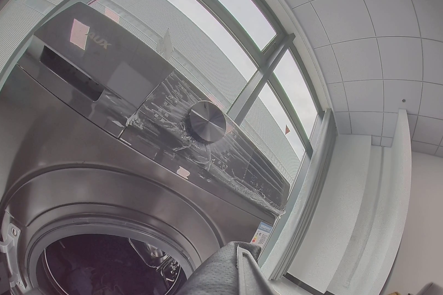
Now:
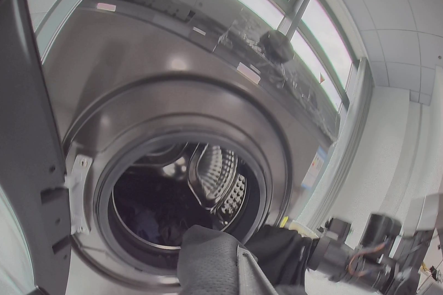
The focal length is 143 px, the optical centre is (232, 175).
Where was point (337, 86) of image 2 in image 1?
[301, 136]
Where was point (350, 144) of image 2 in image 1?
[313, 191]
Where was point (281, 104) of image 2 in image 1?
[206, 189]
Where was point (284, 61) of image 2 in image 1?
[210, 142]
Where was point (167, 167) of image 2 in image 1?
hidden
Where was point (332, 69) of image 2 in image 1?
[297, 121]
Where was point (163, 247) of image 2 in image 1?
out of view
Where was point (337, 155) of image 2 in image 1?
[300, 202]
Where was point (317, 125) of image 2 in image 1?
[257, 202]
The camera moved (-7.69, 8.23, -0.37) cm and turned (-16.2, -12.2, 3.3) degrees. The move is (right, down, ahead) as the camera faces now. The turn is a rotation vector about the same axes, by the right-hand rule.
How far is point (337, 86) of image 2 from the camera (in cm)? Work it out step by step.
Same point in image 1: (301, 136)
Lens distortion: too large to triangulate
Depth by eye ≈ 144.8 cm
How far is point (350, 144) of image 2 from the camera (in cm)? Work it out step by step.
Same point in image 1: (313, 191)
Lens distortion: too large to triangulate
Depth by eye ≈ 159.6 cm
